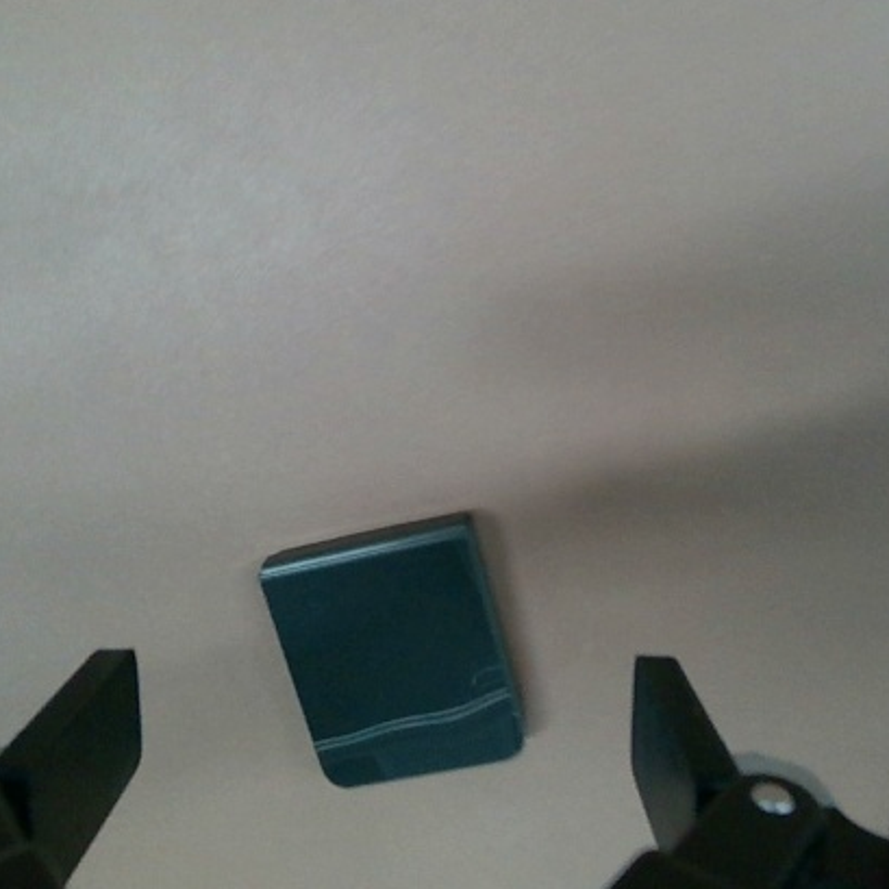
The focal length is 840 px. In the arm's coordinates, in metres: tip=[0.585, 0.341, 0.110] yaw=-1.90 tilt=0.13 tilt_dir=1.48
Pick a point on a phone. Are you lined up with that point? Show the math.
Phone: pixel (394, 648)
Spot straight below the gripper: (458, 499)
Offset right in the image ≈ -0.019 m
Offset up in the image ≈ -0.046 m
Image right, in the arm's axes = (cos(yaw), sin(yaw)) = (cos(-1.90), sin(-1.90)) = (-0.323, -0.946)
Image up, in the arm's axes = (-sin(yaw), cos(yaw)) = (0.946, -0.323)
Move = offset right × image right + offset up × image up = -0.019 × (-0.323, -0.946) + (-0.046) × (0.946, -0.323) = (-0.037, 0.033) m
Target = tip + move = (0.585, 0.341) + (-0.037, 0.033) = (0.548, 0.374) m
Length of the move = √((-0.037)² + 0.033²) = 0.050 m
Lined up (within 0.02 m)? 0.050 ≥ 0.02, so no
